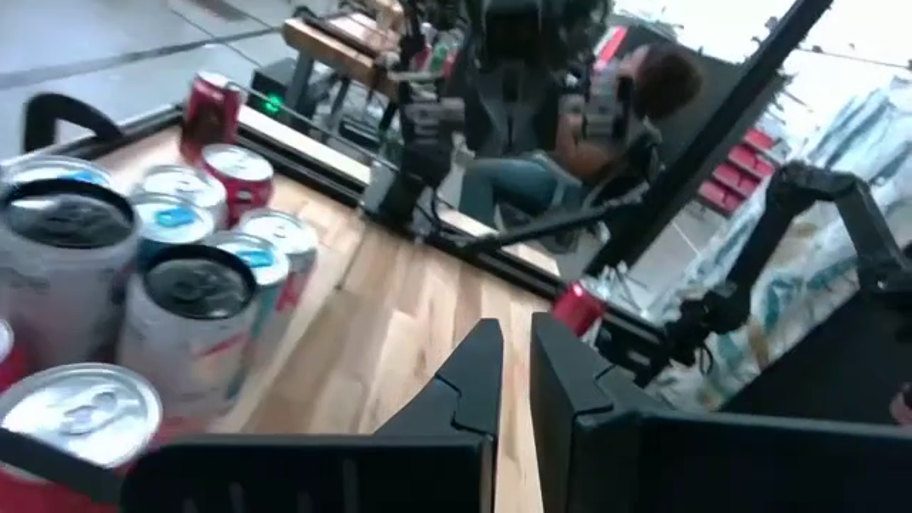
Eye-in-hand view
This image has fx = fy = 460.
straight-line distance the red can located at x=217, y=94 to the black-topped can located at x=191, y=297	0.487m
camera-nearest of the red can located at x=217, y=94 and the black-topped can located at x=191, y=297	The black-topped can
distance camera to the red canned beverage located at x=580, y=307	0.652m
